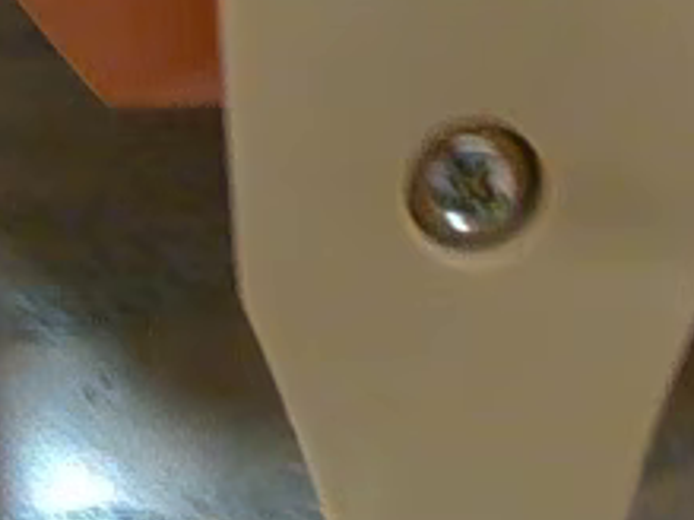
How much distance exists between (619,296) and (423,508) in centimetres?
2.2

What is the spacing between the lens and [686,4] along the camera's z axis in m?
0.07

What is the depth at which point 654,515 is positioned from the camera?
0.10 meters

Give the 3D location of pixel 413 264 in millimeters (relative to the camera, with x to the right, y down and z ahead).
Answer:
(5, 0, 73)

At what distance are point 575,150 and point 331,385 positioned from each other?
0.02m

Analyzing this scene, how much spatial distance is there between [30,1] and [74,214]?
2.3 cm

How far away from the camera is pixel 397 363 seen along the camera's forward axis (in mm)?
76

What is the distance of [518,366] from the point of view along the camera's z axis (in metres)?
0.08

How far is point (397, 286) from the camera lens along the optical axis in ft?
0.24

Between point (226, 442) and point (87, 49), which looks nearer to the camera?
point (87, 49)

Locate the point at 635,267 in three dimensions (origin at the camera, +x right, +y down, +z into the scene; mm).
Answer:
(20, 0, 74)

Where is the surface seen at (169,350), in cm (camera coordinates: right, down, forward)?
(-1.6, 0.8, 9.2)

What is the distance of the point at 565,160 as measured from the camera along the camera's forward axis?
0.07 metres

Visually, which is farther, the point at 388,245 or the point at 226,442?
the point at 226,442

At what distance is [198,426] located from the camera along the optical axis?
9.4 cm

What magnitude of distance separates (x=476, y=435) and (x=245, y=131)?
1.13 inches

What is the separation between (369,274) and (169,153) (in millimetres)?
23

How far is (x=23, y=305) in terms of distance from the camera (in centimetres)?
9.0

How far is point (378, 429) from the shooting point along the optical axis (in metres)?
0.08
